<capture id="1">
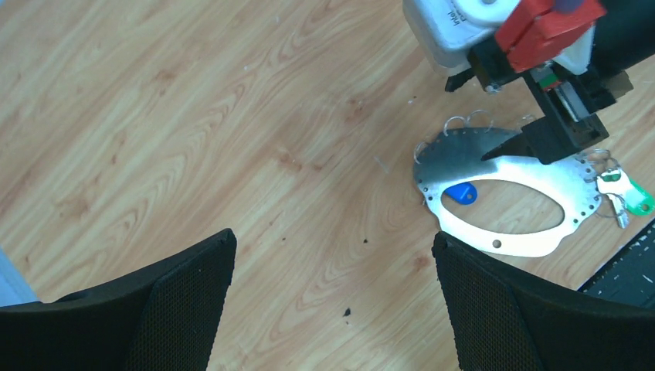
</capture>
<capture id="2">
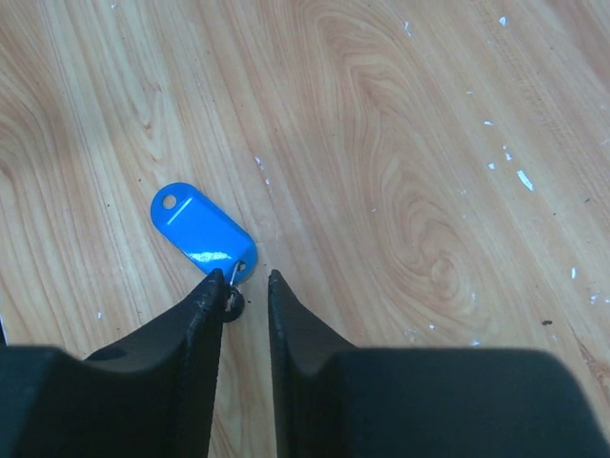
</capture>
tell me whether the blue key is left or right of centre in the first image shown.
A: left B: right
B
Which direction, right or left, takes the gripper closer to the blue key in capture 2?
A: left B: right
A
